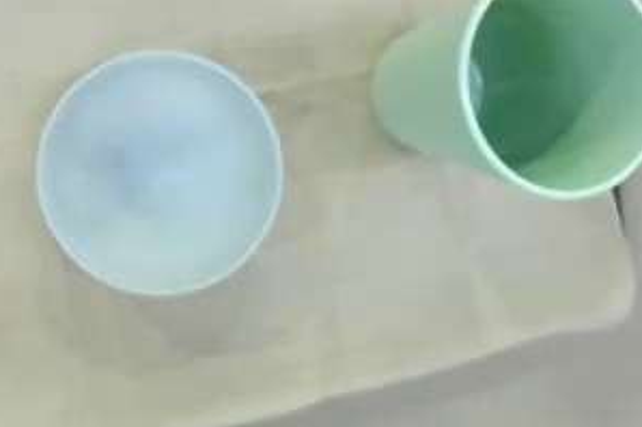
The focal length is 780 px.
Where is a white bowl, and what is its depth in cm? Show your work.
Position in the image: (160, 171)
Opposite edges: (37, 173), (283, 173)
Span in the image = 283 - 37 = 246 px
Actual span ≈ 12.5 cm
Distance = focal length · actual span / span in the image = 780 · 12.5 / 246 = 39.6 cm
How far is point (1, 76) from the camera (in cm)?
39.1
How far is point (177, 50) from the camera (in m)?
0.406
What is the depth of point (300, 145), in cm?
42.8
